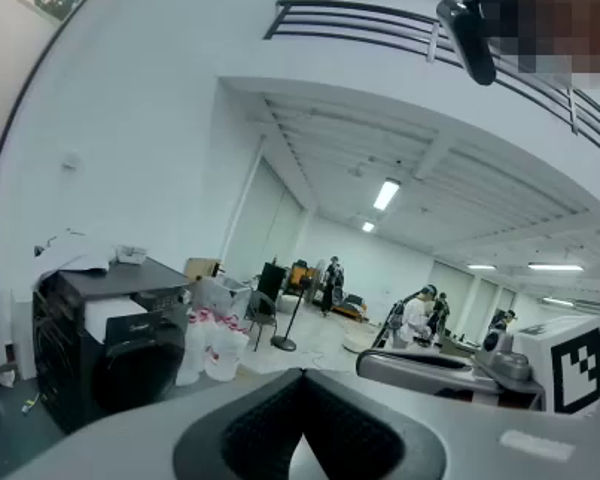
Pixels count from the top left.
Q: Report the point-to-point distance between the spot at x=393, y=251 and the black washing machine at x=112, y=336.
A: Roughly 19.2 feet.
Q: Report the point-to-point distance between the spot at x=146, y=200 and the spot at x=453, y=219.
A: Roughly 14.5 feet.
Q: Report the point-to-point distance between the spot at x=343, y=315 and the spot at x=215, y=64.
A: Roughly 18.5 feet.
Q: Report the point-to-point distance between the spot at x=148, y=204 and the spot at x=168, y=355.
A: Roughly 3.9 feet.
